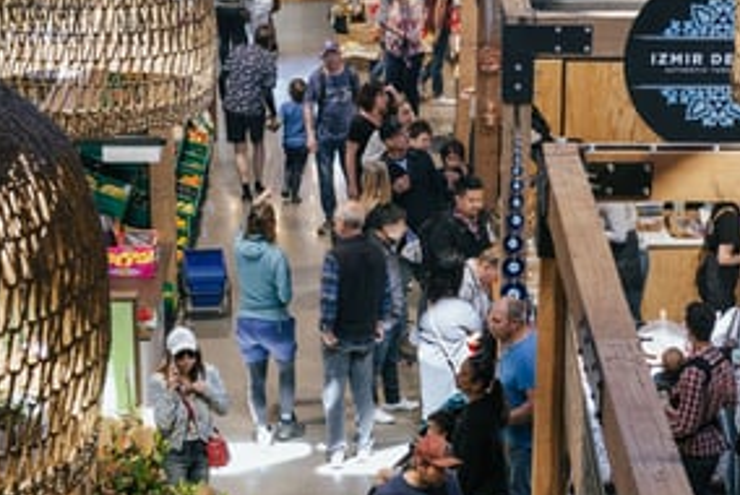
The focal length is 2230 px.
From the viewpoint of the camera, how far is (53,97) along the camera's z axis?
493 cm

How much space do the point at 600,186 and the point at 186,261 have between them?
208 inches

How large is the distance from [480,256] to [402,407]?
33.2 inches

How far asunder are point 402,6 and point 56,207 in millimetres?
12220

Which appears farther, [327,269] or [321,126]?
[321,126]

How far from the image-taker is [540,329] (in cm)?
754

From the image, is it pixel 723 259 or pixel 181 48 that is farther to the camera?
pixel 723 259

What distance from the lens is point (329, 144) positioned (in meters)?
13.7

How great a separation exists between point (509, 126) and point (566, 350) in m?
3.97

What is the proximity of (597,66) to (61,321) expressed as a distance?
1108 cm

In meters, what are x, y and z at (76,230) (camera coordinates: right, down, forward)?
(-0.40, -0.02, 3.08)

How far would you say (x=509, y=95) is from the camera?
9.14m

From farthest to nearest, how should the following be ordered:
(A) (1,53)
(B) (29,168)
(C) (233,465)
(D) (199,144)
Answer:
(D) (199,144)
(C) (233,465)
(A) (1,53)
(B) (29,168)

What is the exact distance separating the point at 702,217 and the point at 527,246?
53.5 inches

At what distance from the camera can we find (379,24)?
1677 centimetres

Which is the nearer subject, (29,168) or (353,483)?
(29,168)

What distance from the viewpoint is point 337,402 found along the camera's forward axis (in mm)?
10214

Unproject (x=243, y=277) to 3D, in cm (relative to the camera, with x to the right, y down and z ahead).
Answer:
(-58, 14, 1032)

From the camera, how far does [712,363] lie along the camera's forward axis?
28.3 ft

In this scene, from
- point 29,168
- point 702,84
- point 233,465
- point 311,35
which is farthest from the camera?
point 311,35

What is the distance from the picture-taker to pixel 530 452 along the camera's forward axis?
9.25m

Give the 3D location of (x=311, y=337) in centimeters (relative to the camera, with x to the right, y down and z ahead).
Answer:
(-32, 49, 1209)

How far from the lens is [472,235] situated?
11242mm
